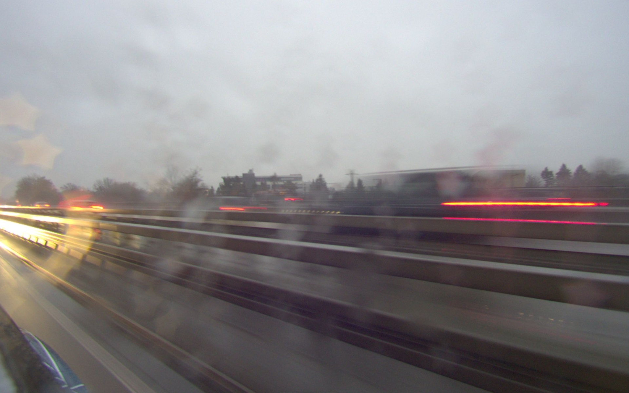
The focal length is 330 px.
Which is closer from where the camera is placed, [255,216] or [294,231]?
[294,231]

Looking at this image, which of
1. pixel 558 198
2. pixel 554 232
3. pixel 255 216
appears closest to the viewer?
pixel 554 232

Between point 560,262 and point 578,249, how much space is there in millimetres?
201

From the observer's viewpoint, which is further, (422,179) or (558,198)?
(422,179)

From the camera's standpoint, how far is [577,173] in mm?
4604

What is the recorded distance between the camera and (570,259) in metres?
3.13

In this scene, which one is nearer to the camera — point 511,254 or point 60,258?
point 511,254

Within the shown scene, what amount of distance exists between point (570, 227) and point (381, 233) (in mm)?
1945

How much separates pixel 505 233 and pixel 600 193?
253 centimetres

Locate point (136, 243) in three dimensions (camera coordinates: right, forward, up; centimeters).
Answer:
(-479, 905, -129)

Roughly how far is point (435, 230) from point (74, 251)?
9.54 metres

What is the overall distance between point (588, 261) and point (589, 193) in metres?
2.20

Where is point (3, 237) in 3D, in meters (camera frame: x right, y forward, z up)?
(-12.91, 13.78, -1.72)

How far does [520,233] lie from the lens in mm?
3039

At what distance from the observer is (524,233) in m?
3.02

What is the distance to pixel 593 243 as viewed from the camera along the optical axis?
2782 mm

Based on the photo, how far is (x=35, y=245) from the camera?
10758 millimetres

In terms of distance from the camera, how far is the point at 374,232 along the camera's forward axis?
416 cm

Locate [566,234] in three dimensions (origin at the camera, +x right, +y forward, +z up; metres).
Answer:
(2.22, 2.82, -0.33)

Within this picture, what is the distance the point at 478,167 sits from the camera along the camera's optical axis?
5626mm

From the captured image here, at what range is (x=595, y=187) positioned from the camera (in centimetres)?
450

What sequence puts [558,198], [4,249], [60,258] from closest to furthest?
1. [558,198]
2. [60,258]
3. [4,249]

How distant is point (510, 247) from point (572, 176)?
2121 millimetres
